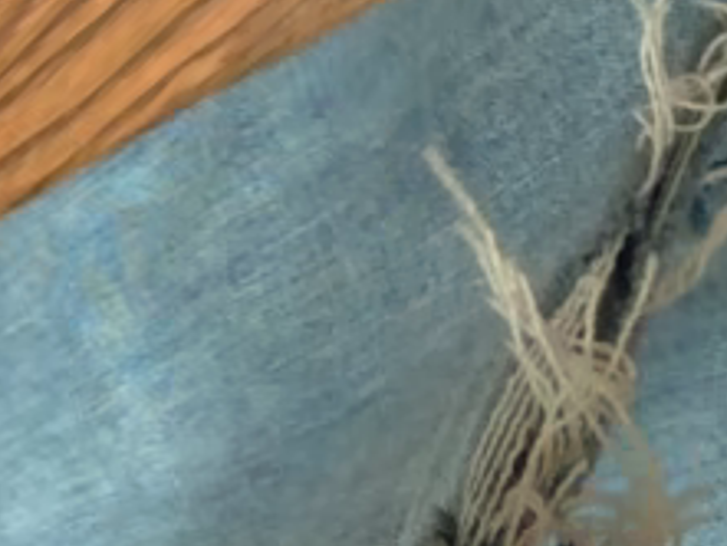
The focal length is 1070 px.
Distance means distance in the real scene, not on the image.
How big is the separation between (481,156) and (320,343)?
0.192 feet

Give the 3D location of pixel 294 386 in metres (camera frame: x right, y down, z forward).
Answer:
(-0.014, 0.025, 0.236)

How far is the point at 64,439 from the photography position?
0.903 feet

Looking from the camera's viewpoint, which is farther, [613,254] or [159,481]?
[159,481]

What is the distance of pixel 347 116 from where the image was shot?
201 millimetres

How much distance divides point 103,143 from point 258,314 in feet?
0.157

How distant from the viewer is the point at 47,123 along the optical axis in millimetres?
234

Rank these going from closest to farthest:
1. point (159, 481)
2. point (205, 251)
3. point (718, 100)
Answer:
point (718, 100)
point (205, 251)
point (159, 481)

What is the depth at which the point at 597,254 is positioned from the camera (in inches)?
7.40

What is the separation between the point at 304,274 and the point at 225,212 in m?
0.021

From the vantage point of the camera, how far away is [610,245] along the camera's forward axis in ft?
0.613

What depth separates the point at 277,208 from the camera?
21.7 centimetres

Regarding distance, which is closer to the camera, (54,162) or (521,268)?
(521,268)

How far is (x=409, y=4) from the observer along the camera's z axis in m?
0.187

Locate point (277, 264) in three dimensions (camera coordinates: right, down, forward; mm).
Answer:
(-17, -2, 223)

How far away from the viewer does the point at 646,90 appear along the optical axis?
173 mm

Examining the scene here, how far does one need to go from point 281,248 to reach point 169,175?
0.028m

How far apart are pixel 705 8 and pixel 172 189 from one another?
0.375ft

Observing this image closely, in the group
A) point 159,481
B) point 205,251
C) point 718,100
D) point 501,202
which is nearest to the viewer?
point 718,100

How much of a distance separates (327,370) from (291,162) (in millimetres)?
46

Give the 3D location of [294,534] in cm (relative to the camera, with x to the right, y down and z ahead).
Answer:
(-1.6, 6.2, 25.6)

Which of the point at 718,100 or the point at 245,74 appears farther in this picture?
the point at 245,74

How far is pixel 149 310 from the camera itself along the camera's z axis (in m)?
0.244
